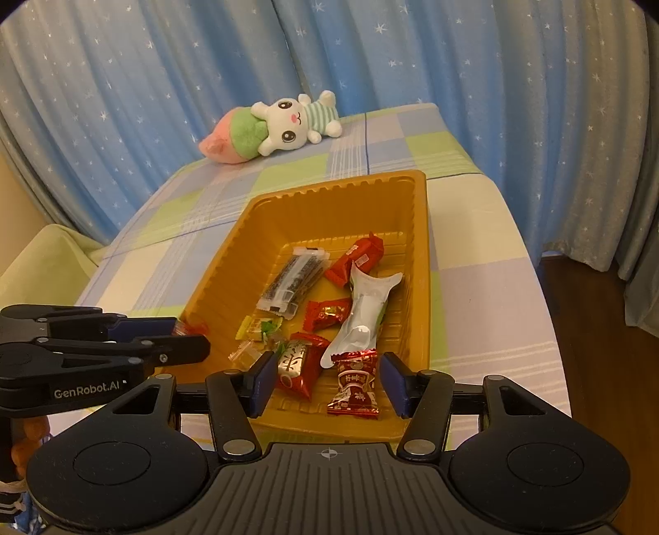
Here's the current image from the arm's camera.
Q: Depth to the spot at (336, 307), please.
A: It's about 27 centimetres away.
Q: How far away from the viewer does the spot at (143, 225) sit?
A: The depth is 64 centimetres.
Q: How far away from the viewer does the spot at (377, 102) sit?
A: That's 73 centimetres.
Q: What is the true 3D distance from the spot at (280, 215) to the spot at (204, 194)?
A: Best guess: 34 centimetres.
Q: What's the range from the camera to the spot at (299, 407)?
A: 24 centimetres or so.
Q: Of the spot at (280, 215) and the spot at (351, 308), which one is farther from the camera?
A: The spot at (280, 215) is further away.
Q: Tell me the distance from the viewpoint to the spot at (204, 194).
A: Around 62 centimetres.
